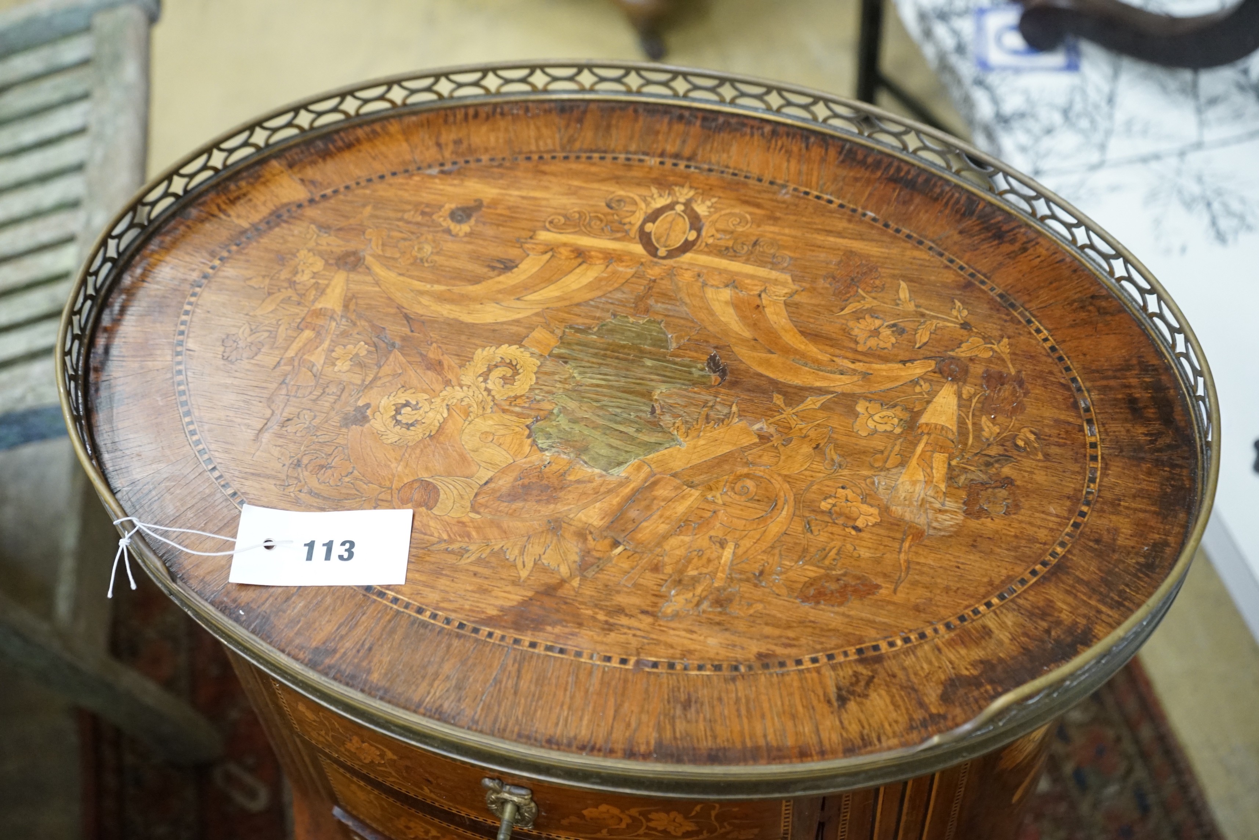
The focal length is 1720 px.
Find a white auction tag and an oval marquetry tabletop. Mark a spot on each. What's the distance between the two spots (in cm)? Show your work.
White auction tag: at (321, 547), depth ≈ 67.9 cm
Oval marquetry tabletop: at (654, 419), depth ≈ 72.7 cm
Gap across the image ≈ 14.1 cm
Depth gap = 72.7 - 67.9 = 4.8 cm
Straight-line distance = sqrt(gap across the image^2 + depth gap^2) = sqrt(14.1^2 + 4.8^2) = 14.9 cm
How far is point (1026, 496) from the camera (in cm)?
69.0
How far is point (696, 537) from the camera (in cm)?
68.5
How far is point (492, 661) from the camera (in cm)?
64.6
